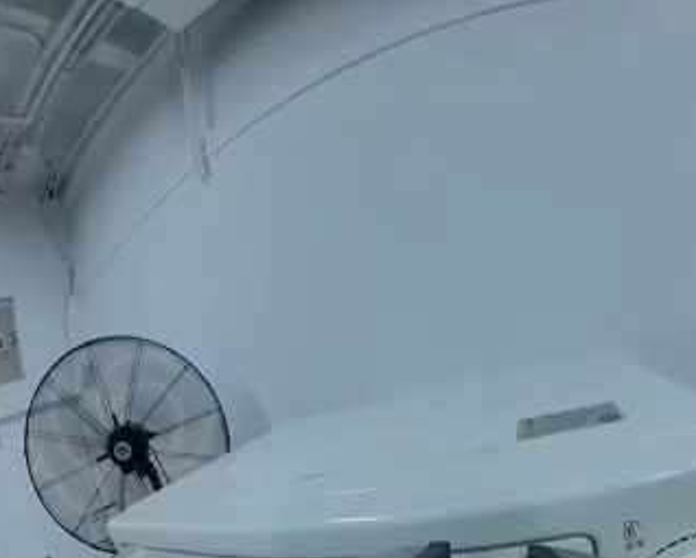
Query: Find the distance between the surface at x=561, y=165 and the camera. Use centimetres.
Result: 84.5 centimeters, roughly.
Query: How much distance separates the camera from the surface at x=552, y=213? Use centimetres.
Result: I'd estimate 84.0 centimeters.
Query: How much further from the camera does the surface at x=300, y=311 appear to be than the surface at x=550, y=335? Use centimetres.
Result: Close to 45.4 centimeters.
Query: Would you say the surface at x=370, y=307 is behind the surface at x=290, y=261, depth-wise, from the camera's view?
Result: Nope.
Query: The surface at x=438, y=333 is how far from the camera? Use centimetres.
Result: Looks like 96.9 centimeters.
